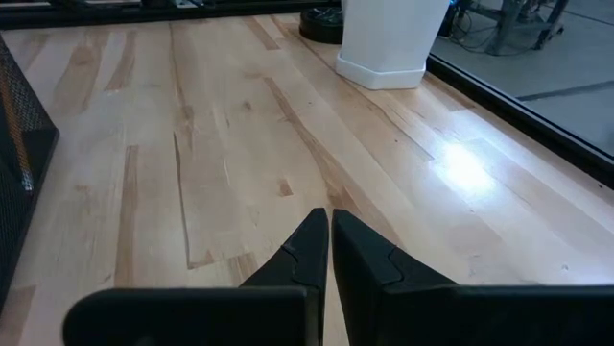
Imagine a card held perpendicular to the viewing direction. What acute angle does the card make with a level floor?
49°
